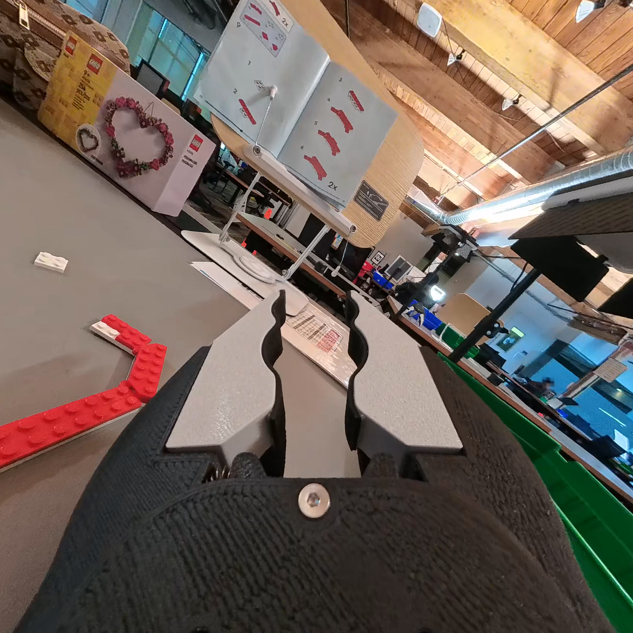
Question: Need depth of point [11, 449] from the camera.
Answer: approx. 103 mm

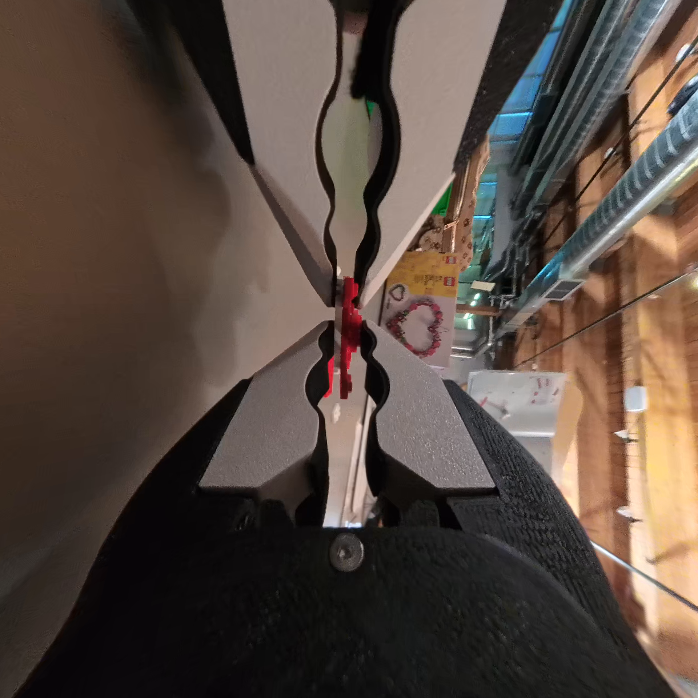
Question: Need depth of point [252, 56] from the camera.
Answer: approx. 70 mm

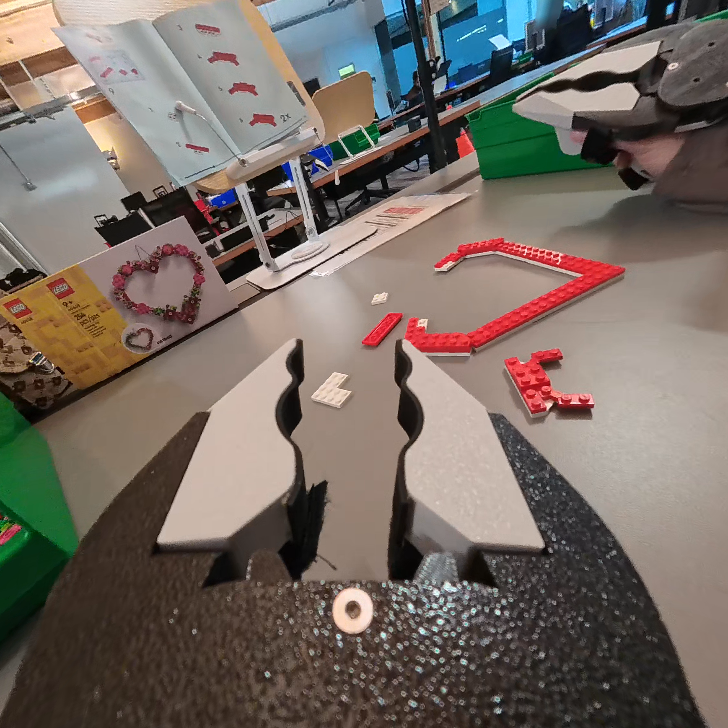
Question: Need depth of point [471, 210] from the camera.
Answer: approx. 514 mm

